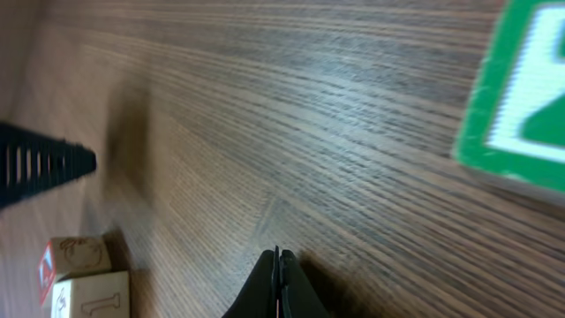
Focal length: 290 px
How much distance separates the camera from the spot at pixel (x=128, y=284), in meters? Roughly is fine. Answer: ~0.16m
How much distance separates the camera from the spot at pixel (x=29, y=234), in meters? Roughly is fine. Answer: ~0.31m
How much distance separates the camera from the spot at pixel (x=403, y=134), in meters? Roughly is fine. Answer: ~0.08m
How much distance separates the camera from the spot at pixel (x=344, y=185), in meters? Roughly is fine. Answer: ~0.09m
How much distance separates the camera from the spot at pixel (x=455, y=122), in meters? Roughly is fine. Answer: ~0.07m
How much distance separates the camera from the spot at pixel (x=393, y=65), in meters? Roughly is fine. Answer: ~0.08m
